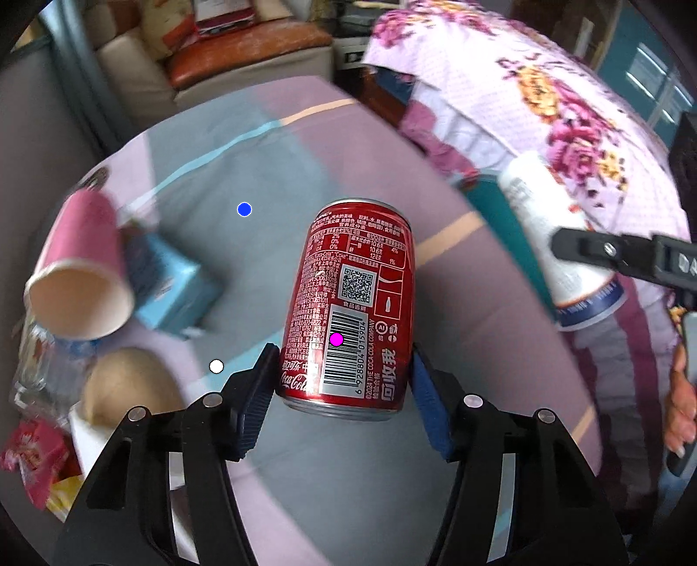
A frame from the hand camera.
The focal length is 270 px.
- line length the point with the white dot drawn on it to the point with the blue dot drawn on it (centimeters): 12
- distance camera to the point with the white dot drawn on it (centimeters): 16
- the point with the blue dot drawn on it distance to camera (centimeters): 20
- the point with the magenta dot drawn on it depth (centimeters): 10
